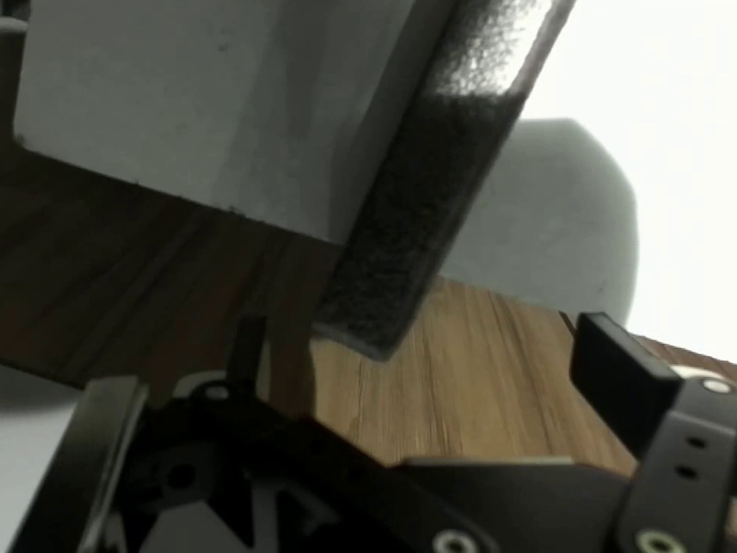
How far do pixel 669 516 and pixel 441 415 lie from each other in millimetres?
369

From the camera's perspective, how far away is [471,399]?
473mm

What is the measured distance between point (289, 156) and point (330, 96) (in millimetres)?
25

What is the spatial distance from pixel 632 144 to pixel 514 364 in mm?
373

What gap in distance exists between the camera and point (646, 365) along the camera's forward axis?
0.13 m

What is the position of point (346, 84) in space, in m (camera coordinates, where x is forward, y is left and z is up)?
(0.197, 0.008, 0.067)

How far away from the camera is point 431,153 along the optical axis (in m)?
0.18

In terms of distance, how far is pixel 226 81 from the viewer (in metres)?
0.20

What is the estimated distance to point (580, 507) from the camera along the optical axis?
88 mm

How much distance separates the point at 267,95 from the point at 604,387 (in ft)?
0.46

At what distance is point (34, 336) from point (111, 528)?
0.32 metres

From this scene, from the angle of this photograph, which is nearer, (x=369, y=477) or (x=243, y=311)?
(x=369, y=477)

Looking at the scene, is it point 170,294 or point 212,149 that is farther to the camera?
point 170,294

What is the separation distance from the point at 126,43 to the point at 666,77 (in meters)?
0.19

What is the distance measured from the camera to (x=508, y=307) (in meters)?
0.66

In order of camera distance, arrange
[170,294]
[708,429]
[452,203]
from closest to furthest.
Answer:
[708,429] → [452,203] → [170,294]

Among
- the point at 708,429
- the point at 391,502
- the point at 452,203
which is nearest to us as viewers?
the point at 391,502

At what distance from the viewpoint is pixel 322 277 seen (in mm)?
560

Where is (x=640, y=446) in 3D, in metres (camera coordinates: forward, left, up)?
(0.135, -0.062, -0.039)

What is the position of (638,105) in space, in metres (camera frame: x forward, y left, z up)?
(0.201, -0.091, 0.058)

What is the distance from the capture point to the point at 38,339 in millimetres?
346

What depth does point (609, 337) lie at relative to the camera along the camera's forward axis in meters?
0.15

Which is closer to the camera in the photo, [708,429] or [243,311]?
[708,429]
